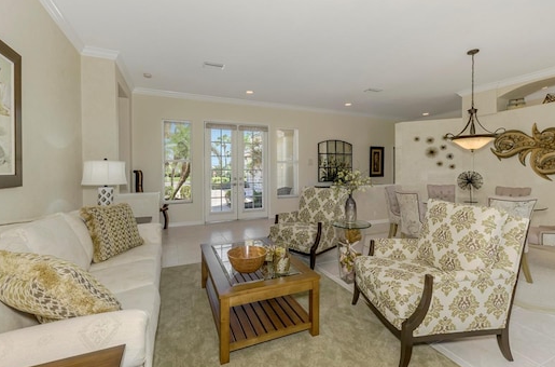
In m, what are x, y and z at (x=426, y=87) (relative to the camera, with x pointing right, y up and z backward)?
(2.86, 1.84, -4.91)

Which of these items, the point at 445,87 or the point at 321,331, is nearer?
the point at 321,331

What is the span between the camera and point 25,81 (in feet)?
6.80

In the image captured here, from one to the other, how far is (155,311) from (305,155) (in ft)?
17.4

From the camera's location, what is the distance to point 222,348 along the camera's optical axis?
1.73 metres

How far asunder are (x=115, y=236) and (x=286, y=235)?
182cm

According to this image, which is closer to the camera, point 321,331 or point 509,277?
point 509,277

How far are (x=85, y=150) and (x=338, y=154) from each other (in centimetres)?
558

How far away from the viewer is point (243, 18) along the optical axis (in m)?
2.58

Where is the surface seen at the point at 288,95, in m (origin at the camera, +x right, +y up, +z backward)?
(0.24, 1.85, -5.42)

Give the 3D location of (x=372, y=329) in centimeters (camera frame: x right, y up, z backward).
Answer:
(74, -113, -209)

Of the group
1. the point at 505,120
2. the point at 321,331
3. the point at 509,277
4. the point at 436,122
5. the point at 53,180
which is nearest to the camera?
the point at 509,277

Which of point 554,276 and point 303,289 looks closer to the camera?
point 303,289

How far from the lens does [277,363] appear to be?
69.0 inches

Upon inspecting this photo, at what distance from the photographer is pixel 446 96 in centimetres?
551

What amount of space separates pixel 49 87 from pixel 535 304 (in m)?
4.86

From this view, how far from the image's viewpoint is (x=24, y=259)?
1164 mm

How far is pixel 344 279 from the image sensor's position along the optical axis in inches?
116

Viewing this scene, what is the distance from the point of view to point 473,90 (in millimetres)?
5006

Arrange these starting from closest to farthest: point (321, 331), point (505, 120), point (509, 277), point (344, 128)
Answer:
point (509, 277)
point (321, 331)
point (505, 120)
point (344, 128)

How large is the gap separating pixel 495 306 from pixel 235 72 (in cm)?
405

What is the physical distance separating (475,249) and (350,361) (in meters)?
1.10

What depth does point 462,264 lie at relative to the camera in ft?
5.86
